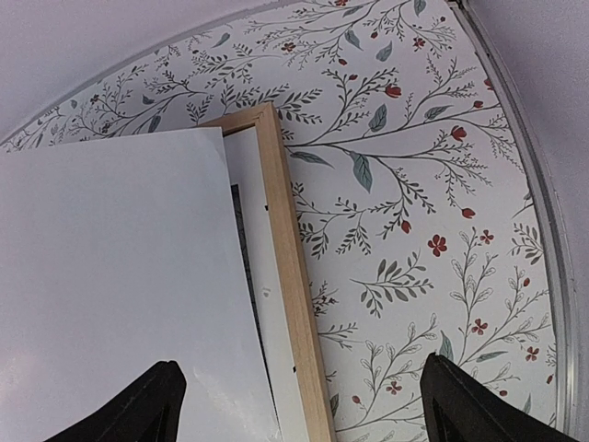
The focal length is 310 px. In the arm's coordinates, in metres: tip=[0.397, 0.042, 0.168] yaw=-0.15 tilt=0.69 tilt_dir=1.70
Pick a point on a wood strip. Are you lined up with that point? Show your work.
Wood strip: at (262, 117)
Going straight down, the gripper lands at: (342, 323)
Error right in the image ~ -0.059 m
Error up in the image ~ 0.179 m
Image right, in the arm's axes = (cos(yaw), sin(yaw)) = (cos(-0.15), sin(-0.15)) = (0.989, -0.149)
Image up, in the arm's axes = (-sin(yaw), cos(yaw)) = (0.149, 0.989)
Move = error right * image right + error up * image up = -0.059 * (0.989, -0.149) + 0.179 * (0.149, 0.989) = (-0.032, 0.186) m
Goal = tip + move = (0.397, 0.042) + (-0.032, 0.186) = (0.365, 0.228) m
Length of the move = sqrt((-0.032)**2 + 0.186**2) = 0.189 m
Lined up (within 0.02 m)? 0.189 >= 0.02, so no
